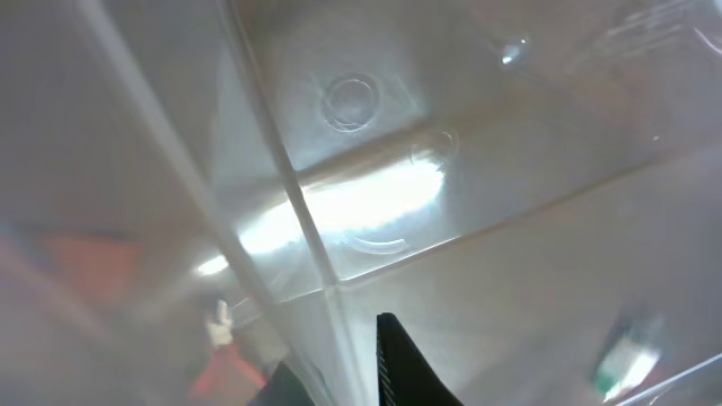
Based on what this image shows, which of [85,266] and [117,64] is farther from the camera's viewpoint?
[85,266]

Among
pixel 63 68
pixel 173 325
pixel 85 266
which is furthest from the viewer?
pixel 173 325

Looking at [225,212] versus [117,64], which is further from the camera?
[225,212]

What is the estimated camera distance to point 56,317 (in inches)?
7.74

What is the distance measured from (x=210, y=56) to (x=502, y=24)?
190 mm

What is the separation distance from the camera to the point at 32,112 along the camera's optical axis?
0.166m

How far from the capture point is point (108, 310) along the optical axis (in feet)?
0.677

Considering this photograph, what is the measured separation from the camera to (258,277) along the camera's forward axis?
236 millimetres

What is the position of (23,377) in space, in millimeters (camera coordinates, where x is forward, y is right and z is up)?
(199, -186, -95)

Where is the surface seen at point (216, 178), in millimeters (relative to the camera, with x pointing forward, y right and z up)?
(207, -83, 14)

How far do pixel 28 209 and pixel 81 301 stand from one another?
0.056 m

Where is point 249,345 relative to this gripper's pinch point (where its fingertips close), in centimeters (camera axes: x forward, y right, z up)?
(15.4, -7.6, -6.3)

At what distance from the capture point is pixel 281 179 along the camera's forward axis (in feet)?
0.729

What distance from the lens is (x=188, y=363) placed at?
23.6cm

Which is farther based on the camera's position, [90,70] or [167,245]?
[167,245]

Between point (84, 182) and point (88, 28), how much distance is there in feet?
0.239

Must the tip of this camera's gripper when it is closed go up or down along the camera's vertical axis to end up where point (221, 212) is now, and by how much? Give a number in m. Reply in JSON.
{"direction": "up", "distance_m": 0.029}

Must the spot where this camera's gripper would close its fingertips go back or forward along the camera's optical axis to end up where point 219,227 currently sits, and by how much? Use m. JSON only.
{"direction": "forward", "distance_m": 0.121}

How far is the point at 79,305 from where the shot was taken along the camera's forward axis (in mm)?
199

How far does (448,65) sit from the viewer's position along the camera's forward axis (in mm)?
242

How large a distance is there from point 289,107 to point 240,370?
7.13 inches

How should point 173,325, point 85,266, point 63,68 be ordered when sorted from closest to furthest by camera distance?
point 63,68 < point 85,266 < point 173,325

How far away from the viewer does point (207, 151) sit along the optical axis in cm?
20.1

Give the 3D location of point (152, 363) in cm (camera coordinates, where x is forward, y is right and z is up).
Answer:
(22.6, -13.0, -10.0)

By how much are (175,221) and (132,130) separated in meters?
0.053

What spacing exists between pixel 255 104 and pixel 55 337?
6.67 inches

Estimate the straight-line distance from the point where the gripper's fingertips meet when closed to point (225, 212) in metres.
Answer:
0.147
